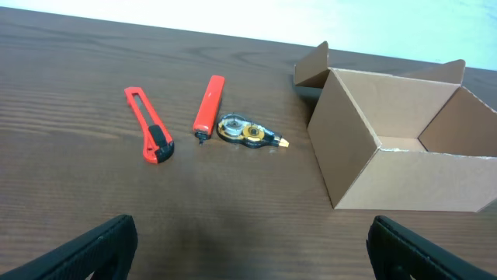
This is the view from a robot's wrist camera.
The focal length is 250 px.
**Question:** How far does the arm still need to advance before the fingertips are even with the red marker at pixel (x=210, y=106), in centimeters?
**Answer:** 23.3 cm

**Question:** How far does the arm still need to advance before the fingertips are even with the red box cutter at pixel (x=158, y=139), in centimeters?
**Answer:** 19.1 cm

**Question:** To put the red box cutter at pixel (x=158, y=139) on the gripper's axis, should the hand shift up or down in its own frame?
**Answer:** down

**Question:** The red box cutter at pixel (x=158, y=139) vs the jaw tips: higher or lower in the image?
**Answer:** higher

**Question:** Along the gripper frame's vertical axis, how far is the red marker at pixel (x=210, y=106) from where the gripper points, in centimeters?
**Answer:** 2.9 cm down

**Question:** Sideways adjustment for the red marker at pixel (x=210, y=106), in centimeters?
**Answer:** 5.1 cm to the left

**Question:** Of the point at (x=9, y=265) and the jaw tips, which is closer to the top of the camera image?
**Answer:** the jaw tips

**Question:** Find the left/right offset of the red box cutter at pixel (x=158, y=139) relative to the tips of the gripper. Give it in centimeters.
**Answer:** 10.7 cm to the left

